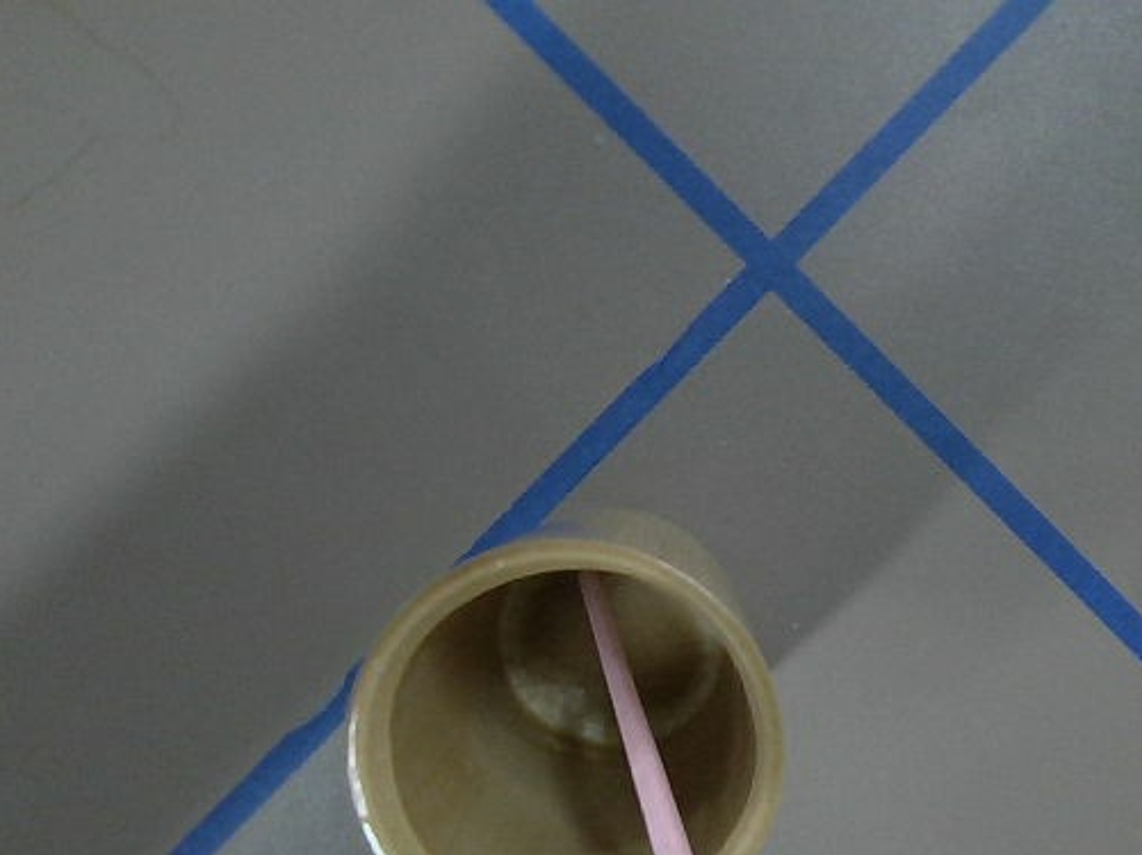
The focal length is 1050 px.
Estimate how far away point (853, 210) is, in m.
0.31
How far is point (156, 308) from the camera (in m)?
0.31
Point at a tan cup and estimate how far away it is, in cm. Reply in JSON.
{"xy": [488, 769], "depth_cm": 26.3}
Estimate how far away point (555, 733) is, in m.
0.32
